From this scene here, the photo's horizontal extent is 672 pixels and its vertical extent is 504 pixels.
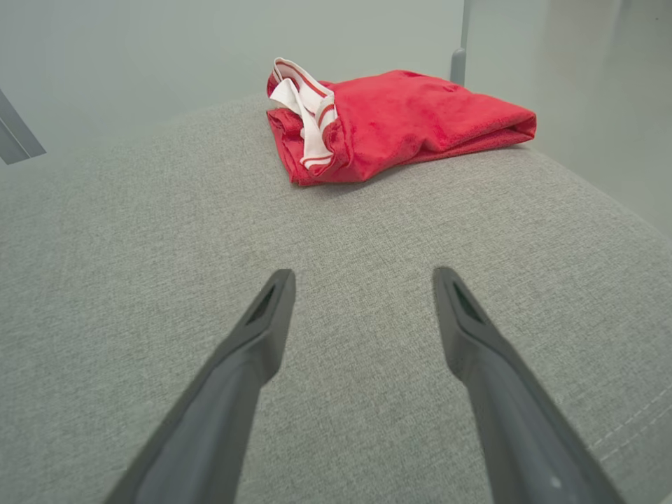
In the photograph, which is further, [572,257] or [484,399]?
[572,257]

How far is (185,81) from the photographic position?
2.272 ft

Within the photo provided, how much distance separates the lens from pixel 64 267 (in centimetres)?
22.3

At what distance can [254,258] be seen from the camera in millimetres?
213

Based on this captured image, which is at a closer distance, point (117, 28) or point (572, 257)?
point (572, 257)

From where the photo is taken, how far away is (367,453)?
143mm

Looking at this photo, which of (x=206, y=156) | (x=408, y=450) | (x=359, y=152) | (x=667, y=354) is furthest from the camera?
(x=206, y=156)

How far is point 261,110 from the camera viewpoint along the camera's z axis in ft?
1.253

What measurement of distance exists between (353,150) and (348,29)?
656 mm

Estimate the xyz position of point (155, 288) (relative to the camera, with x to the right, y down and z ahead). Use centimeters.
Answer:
(-10.5, 2.1, 20.4)

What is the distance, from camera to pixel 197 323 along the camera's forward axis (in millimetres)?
186

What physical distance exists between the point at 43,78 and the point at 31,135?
112mm

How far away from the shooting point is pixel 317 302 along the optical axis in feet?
0.619

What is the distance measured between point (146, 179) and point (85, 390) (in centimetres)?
18.1

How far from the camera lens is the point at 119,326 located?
189 mm

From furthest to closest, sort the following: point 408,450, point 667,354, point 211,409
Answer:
point 667,354 → point 408,450 → point 211,409

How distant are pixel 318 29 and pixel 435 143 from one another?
0.616 metres

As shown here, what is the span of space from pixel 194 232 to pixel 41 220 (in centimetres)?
13.3

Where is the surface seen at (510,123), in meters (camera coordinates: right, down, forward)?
(0.142, -0.105, 0.274)

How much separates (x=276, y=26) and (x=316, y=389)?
2.474ft

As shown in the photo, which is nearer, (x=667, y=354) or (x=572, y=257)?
(x=667, y=354)

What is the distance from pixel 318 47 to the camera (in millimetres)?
749

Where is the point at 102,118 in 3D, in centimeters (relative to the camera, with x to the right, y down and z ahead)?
(-45.6, -26.1, 67.6)
